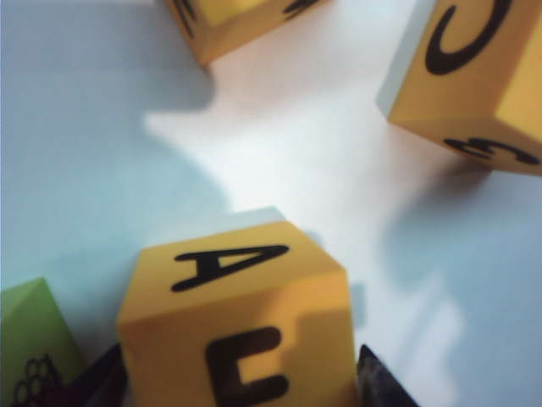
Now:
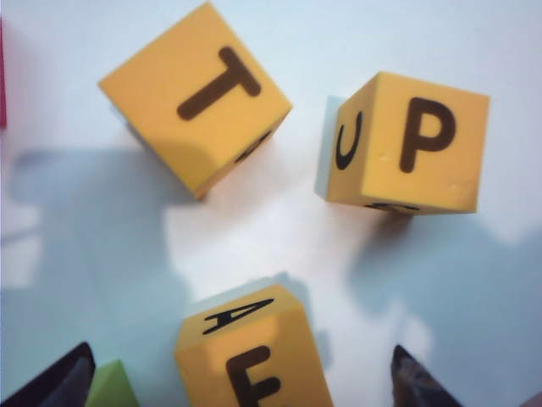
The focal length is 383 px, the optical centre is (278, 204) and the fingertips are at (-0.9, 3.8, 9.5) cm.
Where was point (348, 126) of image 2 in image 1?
[469, 10]
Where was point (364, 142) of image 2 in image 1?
[516, 37]
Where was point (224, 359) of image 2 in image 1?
[205, 340]
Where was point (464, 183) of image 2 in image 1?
out of view
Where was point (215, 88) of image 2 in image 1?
out of view
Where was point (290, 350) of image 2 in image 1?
[314, 339]
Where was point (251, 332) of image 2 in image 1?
[257, 302]
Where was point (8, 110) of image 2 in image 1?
out of view
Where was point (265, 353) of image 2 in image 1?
[273, 338]
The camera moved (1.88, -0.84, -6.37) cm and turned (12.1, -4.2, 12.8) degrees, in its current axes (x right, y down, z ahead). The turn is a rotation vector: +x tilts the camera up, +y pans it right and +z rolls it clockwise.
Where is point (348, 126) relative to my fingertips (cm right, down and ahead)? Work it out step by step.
Same point in image 1: (469, 10)
Lens distortion: small
Corrected for the turn = (469, 10) rotated by (-12.1, 4.2, -12.8) degrees = (449, 61)
Disparity in x = 449 - 348 = 101 px
Pixels from centre = 449 - 278 = 171 px
Depth = (focal length · move right - pixels from centre · move ahead) / disparity = (383 · 1.88 - 171 · (-6.37)) / 101 = (720.04 - (-1089.27)) / 101 = 1809.31 / 101 = 17.9 cm
Right of the camera = (x - centre x) · depth / focal length = (348 - 278) · 17.9 / 383 = 3.3 cm
Down from the camera = (y - centre y) · depth / focal length = (126 - 204) · 17.9 / 383 = -3.6 cm
From the fingertips = (right, down, depth) - fingertips = (3.3, -3.6, 17.9) - (-0.9, 3.8, 9.5) = (4.2, -7.4, 8.4) cm
Would the fingertips close on that exact spot? no
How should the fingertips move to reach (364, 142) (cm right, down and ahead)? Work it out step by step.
Same point in image 1: (516, 37)
Lens distortion: small
Corrected for the turn = (516, 37) rotated by (-12.1, 4.2, -12.8) degrees = (502, 72)
Disparity in x = 502 - 364 = 138 px
Pixels from centre = 502 - 278 = 224 px
Depth = (focal length · move right - pixels from centre · move ahead) / disparity = (383 · 1.88 - 224 · (-6.37)) / 138 = (720.04 - (-1426.88)) / 138 = 2146.92 / 138 = 15.6 cm
Right of the camera = (x - centre x) · depth / focal length = (364 - 278) · 15.6 / 383 = 3.5 cm
Down from the camera = (y - centre y) · depth / focal length = (142 - 204) · 15.6 / 383 = -2.5 cm
From the fingertips = (right, down, depth) - fingertips = (3.5, -2.5, 15.6) - (-0.9, 3.8, 9.5) = (4.4, -6.3, 6.1) cm
Would the fingertips close on that exact spot? no
